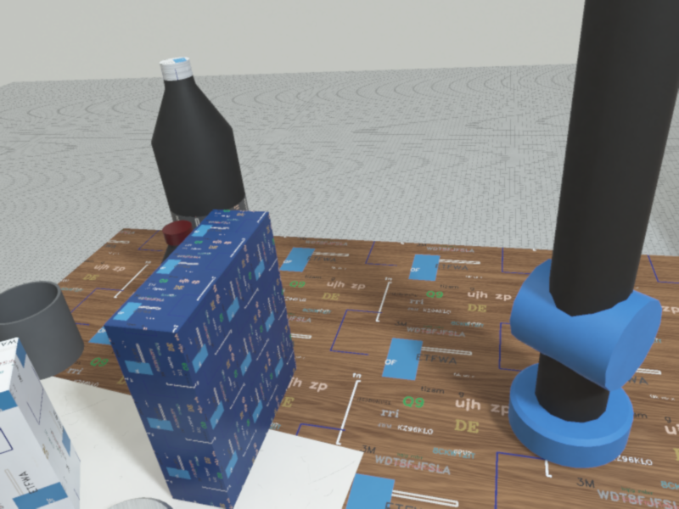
distance from the spot at (166, 91) to the box at (209, 355) is roughly 0.298 m
distance from the spot at (486, 316) to the spot at (19, 485) is roughly 0.494 m
distance from the spot at (323, 388) to the spot at (47, 410) is roughly 0.257 m
distance from the spot at (70, 288) to the spot at (141, 391) is roughly 0.457 m
From the camera's viewpoint, the closer of the spot at (47, 410) and the spot at (166, 91) is the spot at (47, 410).
The camera is separated from the spot at (486, 316) by 0.657 m.
From where the picture was taken, the box at (209, 355) is about 0.412 m away.
